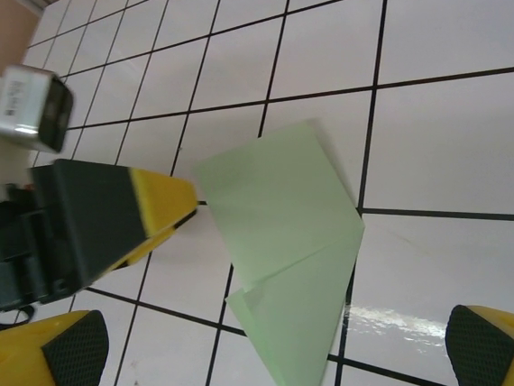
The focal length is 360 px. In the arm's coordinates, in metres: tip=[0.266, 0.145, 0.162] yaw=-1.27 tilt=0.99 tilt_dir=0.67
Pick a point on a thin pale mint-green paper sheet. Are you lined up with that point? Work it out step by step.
Thin pale mint-green paper sheet: at (289, 224)
Where the gripper would land, going straight down: (399, 342)
Error right in the image: about -0.068 m
Error up in the image: about 0.088 m
Image right, in the arm's axes = (cos(yaw), sin(yaw)) = (cos(-1.27), sin(-1.27)) = (0.296, -0.955)
Image up, in the arm's axes = (-sin(yaw), cos(yaw)) = (0.955, 0.296)
Move = error right * image right + error up * image up = -0.068 * (0.296, -0.955) + 0.088 * (0.955, 0.296) = (0.064, 0.091) m
Target = tip + move = (0.266, 0.145) + (0.064, 0.091) = (0.330, 0.236) m
Distance to move = sqrt(0.064^2 + 0.091^2) = 0.111 m
Lined up (within 0.02 m)? 0.111 >= 0.02, so no
